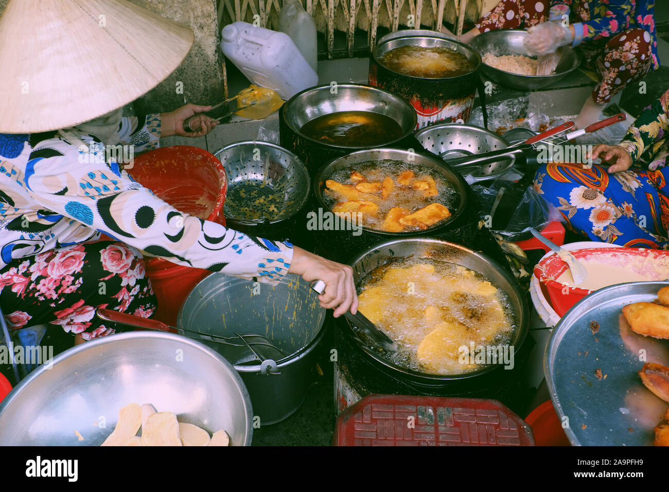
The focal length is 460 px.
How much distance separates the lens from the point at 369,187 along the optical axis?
235cm

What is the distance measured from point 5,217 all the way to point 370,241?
1.45 metres

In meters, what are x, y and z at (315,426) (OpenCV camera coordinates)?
(-0.10, 0.92, 2.31)

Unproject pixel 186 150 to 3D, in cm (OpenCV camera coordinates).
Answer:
(-79, -51, 243)

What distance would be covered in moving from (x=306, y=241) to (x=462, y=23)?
3494 mm

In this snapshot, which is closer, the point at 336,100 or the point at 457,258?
the point at 457,258

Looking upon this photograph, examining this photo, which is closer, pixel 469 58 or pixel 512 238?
pixel 512 238

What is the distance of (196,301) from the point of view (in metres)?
2.15

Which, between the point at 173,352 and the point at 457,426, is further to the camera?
the point at 173,352

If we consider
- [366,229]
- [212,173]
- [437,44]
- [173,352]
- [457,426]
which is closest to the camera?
[457,426]

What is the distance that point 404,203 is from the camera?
2312 mm

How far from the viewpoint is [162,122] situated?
2580mm

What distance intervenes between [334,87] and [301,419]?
2.05 m

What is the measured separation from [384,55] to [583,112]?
190cm

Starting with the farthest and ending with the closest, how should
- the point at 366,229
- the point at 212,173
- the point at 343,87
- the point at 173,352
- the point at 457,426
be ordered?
the point at 343,87
the point at 212,173
the point at 366,229
the point at 173,352
the point at 457,426

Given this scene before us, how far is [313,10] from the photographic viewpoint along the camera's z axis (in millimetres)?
4320

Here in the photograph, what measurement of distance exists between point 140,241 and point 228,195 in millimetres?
1328

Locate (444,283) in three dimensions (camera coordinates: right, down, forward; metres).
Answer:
(0.47, 0.16, 1.93)

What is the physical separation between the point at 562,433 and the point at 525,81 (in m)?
2.93

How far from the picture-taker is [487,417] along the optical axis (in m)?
1.33

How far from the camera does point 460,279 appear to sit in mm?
1955

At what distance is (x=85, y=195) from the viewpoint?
1.45 meters

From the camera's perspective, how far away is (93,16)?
4.75 feet
